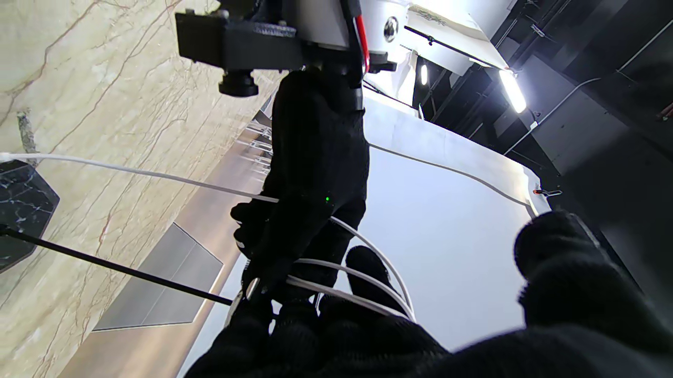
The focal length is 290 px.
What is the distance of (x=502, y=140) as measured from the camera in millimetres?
3552

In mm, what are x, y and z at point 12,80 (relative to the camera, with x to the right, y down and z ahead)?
(-217, -73, 187)

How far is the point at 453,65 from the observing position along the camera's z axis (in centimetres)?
468.0

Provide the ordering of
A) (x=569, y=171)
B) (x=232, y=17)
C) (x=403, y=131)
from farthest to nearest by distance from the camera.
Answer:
1. (x=569, y=171)
2. (x=403, y=131)
3. (x=232, y=17)

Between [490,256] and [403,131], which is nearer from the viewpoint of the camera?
[490,256]

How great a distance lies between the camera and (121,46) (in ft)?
0.865

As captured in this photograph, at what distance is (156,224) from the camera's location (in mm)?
480

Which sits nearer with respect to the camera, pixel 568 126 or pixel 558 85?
pixel 568 126

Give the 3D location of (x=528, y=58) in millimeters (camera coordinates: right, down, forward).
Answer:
(2438, -1664, 3609)

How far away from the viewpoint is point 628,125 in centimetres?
219.3

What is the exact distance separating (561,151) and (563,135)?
6.97 inches

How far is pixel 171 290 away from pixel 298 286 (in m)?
0.477

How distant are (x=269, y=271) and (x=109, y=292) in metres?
0.408

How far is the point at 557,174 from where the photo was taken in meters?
2.711

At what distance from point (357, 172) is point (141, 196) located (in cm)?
36.8

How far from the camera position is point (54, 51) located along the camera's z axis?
207mm

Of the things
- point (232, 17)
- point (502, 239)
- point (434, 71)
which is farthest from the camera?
point (434, 71)

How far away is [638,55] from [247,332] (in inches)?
161.40

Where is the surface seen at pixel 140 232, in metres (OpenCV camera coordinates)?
(-0.299, 0.066, 0.434)

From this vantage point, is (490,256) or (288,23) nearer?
(288,23)

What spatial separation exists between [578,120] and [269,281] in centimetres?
344.4

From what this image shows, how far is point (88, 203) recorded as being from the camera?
305mm

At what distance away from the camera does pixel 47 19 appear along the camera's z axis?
0.193 meters
